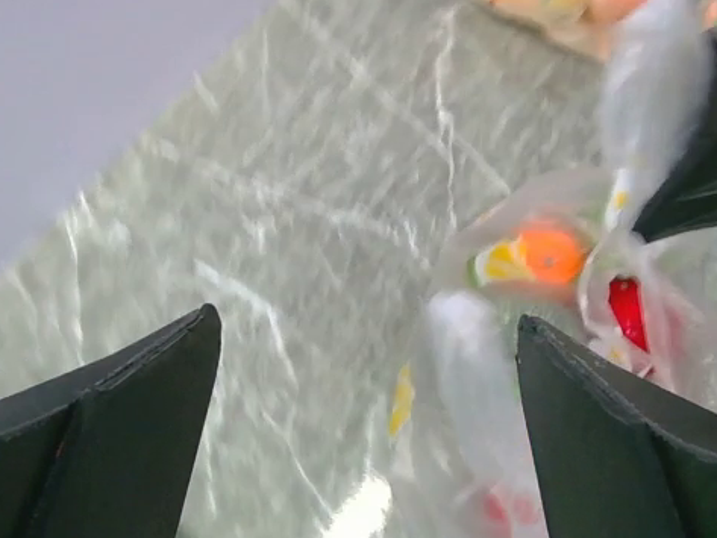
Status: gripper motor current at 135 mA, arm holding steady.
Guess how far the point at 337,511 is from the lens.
48 cm
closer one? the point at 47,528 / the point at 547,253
the point at 47,528
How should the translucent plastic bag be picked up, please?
Grip a gathered part of the plastic gently and lift slowly so that the bag doesn't tear or spill.
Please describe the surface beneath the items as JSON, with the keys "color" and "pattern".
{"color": "grayish green", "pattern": "marbled with white veins"}
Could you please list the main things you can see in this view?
Plastic bags with colorful contents, dark gripper fingers, marbled surface
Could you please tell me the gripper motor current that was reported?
The reported gripper motor current is 135 mA.
